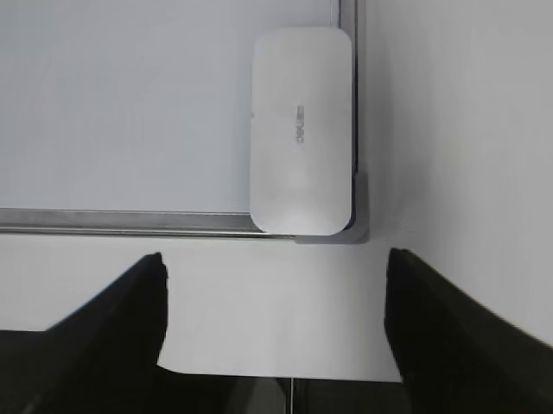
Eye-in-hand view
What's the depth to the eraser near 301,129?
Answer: 0.286 m
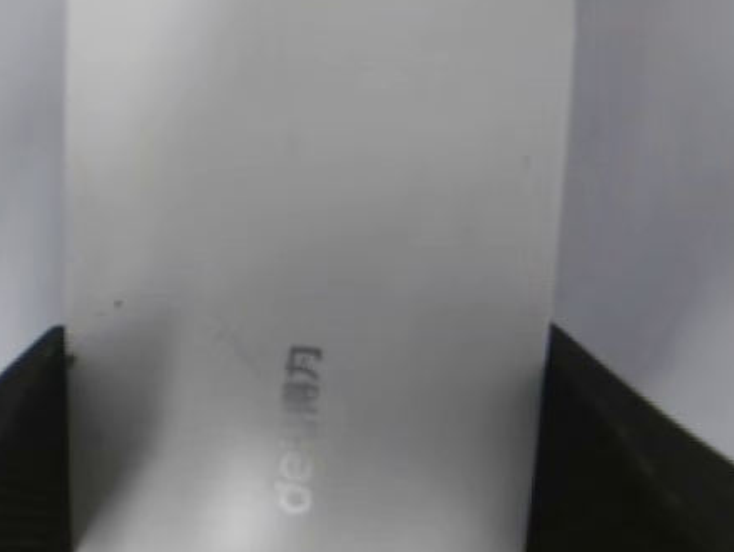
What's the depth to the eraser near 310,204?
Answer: 0.098 m
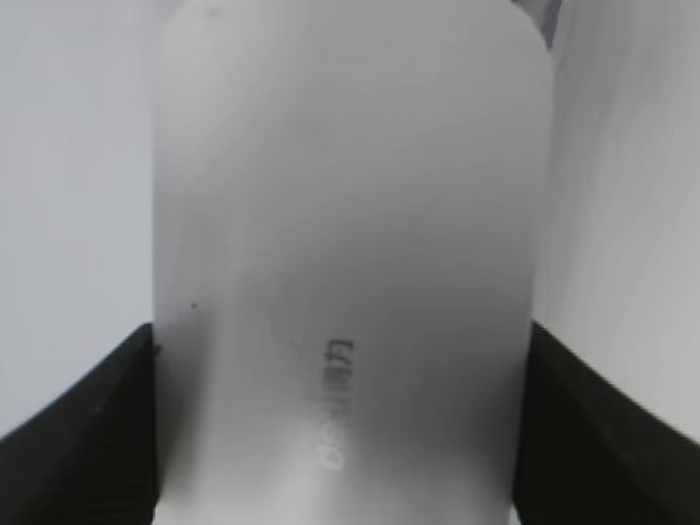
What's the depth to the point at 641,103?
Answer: 0.206 m
